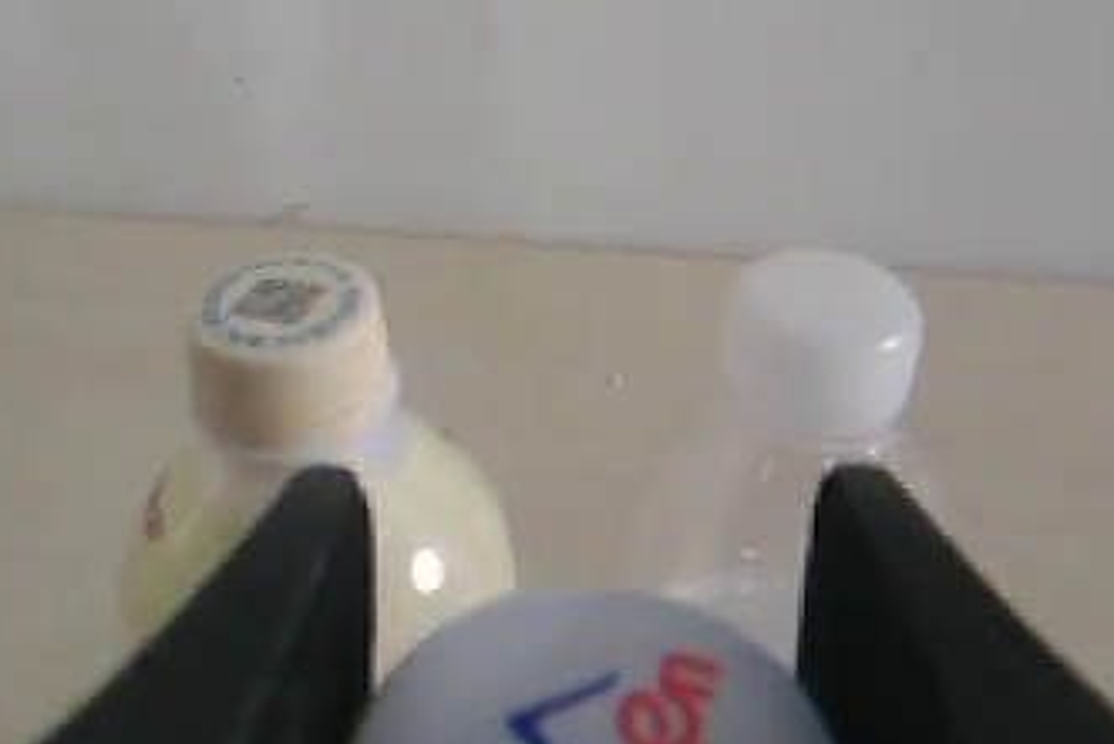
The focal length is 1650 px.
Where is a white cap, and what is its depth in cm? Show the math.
Pixel: (819, 321)
Opposite edges: (822, 250), (822, 446)
Size in the image = 446 − 250 = 196 px
True size ≈ 3.3 cm
Depth = focal length × true size ÷ size in the image = 1650 × 3.3 ÷ 196 = 27.8 cm
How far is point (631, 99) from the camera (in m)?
0.614
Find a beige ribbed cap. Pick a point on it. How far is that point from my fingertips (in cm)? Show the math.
Where the fingertips would meet: pixel (594, 583), depth ≈ 12.0 cm
Beige ribbed cap: pixel (287, 345), depth ≈ 24.0 cm
Ahead = object depth − fingertip depth = 24.0 − 12.0 = 12.0 cm
Right of the fingertips ≈ -4.5 cm
Down from the fingertips ≈ -0.3 cm
Total distance = √(ahead² + right² + down²) = √(12.0² + (-4.5)² + (-0.3)²) = 12.8 cm
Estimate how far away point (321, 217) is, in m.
0.662
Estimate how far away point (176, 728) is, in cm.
8.3
